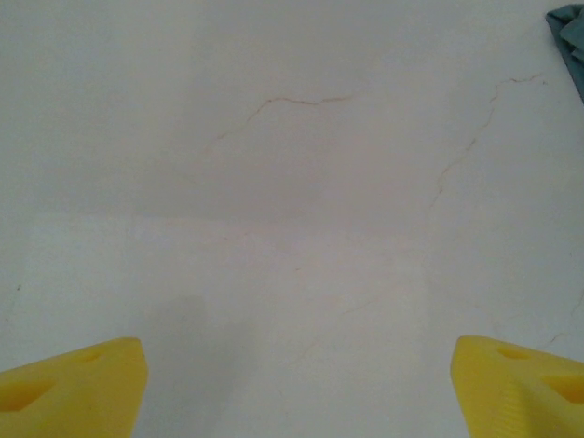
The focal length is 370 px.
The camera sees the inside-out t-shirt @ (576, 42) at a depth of 0.383m.
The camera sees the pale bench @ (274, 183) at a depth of 0.263m.
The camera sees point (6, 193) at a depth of 0.215m.
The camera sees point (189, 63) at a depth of 0.268m.
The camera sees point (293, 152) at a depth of 0.273m.
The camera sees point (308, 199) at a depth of 0.267m.
